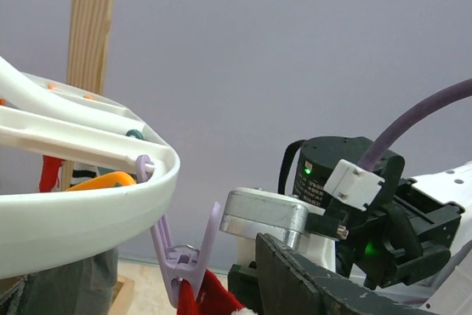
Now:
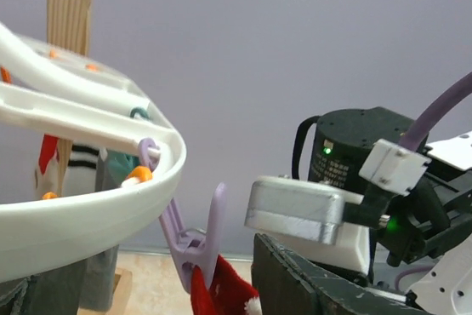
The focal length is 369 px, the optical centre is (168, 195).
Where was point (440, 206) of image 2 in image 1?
[414, 235]
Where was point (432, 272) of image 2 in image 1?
[426, 304]
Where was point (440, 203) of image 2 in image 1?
[413, 232]
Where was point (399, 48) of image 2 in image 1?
[408, 82]
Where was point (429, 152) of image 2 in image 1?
[413, 185]
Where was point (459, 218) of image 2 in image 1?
[432, 248]
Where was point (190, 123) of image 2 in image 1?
[200, 142]
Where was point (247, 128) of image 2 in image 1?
[255, 150]
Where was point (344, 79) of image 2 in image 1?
[353, 108]
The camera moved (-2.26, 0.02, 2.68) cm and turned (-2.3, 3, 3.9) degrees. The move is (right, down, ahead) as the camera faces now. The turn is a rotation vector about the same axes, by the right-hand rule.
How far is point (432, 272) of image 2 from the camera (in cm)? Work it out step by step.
In image 1: (426, 304)
Lens distortion: small
Corrected for the turn = (426, 304) rotated by (2.3, -3, -3.9) degrees = (402, 268)
Disparity in x = 402 - 432 = -30 px
Pixels from centre = 402 - 168 = 234 px
Depth = (focal length * move right - pixels from centre * move ahead) / disparity = (369 * (-2.26) - 234 * 2.68) / (-30) = (-833.94 - 627.12) / (-30) = -1461.06 / (-30) = 48.7 cm
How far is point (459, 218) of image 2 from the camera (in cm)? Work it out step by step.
In image 1: (432, 248)
Lens distortion: too large to triangulate
Estimated depth ~ 26.6 cm
